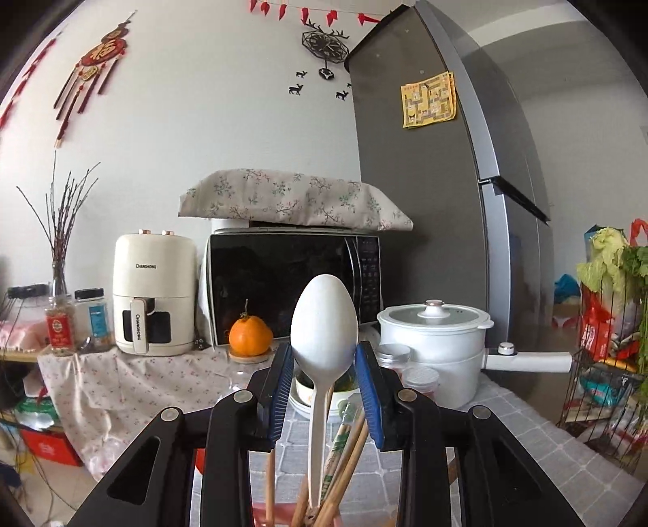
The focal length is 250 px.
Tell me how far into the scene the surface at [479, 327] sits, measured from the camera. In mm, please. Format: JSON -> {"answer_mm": 356}
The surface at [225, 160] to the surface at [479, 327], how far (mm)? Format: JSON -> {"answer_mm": 907}
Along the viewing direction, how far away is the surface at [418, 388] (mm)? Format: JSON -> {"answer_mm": 314}
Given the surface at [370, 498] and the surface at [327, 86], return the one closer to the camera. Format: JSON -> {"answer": "surface at [370, 498]"}
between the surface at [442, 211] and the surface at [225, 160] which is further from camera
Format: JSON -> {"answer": "surface at [225, 160]"}
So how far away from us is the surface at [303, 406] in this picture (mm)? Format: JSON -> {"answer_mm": 398}
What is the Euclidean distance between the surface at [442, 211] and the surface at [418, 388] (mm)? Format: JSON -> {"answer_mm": 553}
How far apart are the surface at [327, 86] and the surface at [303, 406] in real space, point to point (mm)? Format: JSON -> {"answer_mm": 1316}
